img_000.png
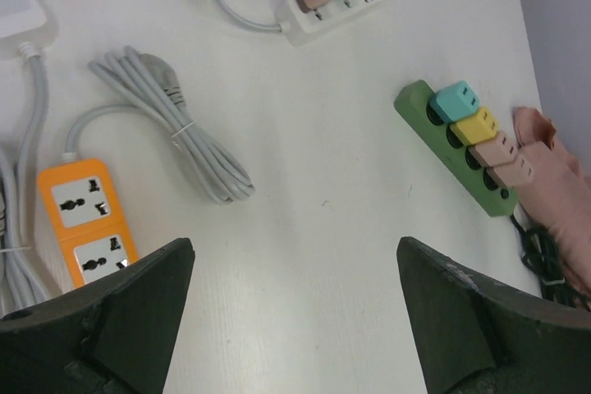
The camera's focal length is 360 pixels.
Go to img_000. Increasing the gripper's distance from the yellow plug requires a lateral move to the right.
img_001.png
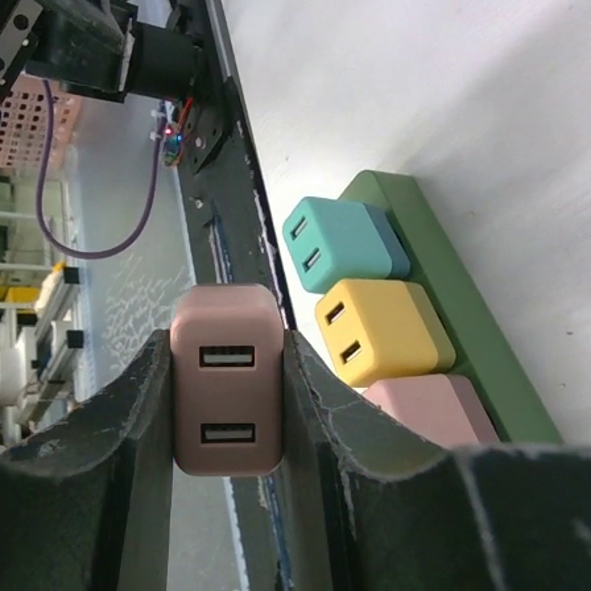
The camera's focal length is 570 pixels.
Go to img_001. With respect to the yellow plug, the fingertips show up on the left side of the frame.
